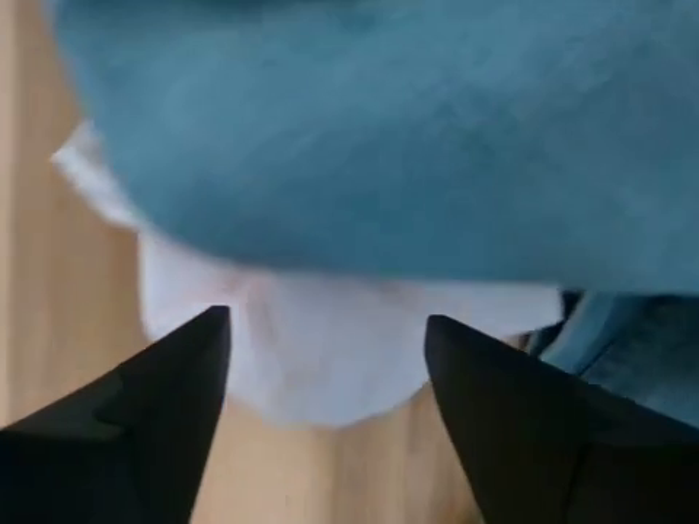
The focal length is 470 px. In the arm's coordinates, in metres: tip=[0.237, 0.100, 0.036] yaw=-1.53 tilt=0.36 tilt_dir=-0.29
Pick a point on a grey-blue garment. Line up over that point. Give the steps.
Grey-blue garment: pixel (436, 139)
Spot straight below the gripper: (309, 323)
Error right in the image ~ 0.018 m
Error up in the image ~ 0.044 m
Image right, in the arm's axes = (cos(yaw), sin(yaw)) = (cos(-1.53), sin(-1.53)) = (0.041, -0.999)
Image up, in the arm's axes = (-sin(yaw), cos(yaw)) = (0.999, 0.041)
Move = error right * image right + error up * image up = 0.018 * (0.041, -0.999) + 0.044 * (0.999, 0.041) = (0.045, -0.016) m
Target = tip + move = (0.237, 0.100) + (0.045, -0.016) = (0.282, 0.084) m
Distance to move = sqrt(0.045**2 + (-0.016)**2) = 0.048 m
Already lined up (within 0.02 m)? 0.048 >= 0.02, so no
